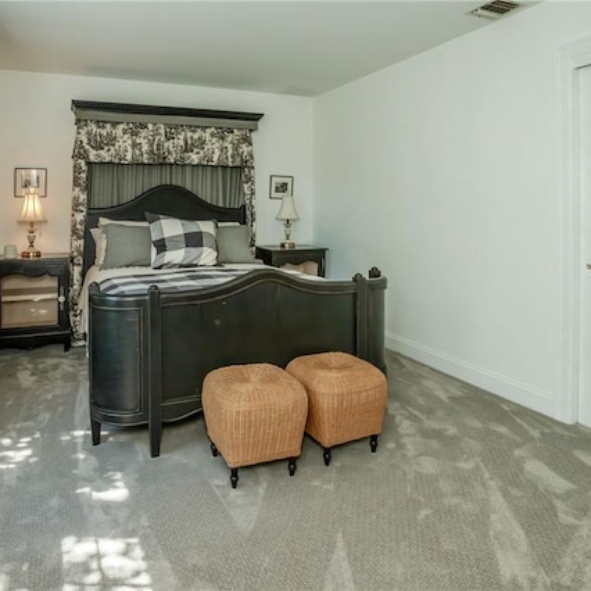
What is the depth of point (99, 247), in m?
4.705
